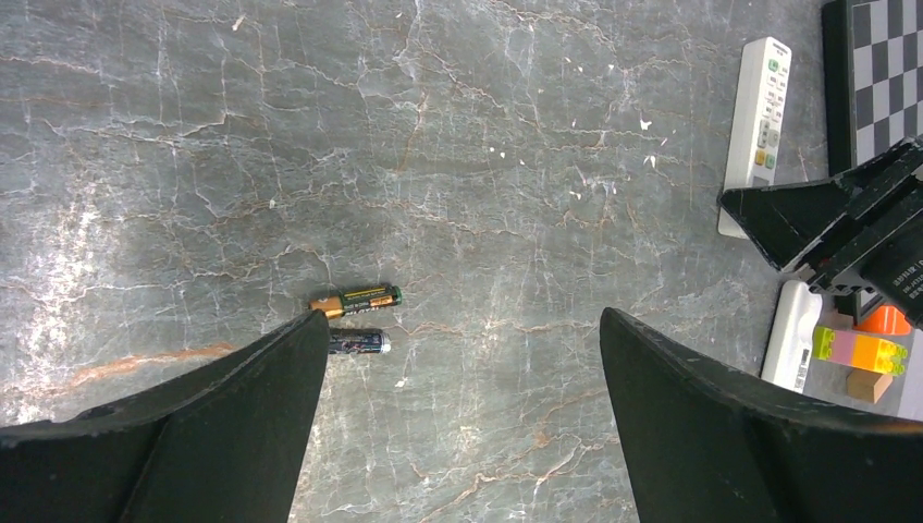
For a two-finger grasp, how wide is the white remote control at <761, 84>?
Looks like 3.6 cm.

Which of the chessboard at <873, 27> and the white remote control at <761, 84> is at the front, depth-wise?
The white remote control is the nearer one.

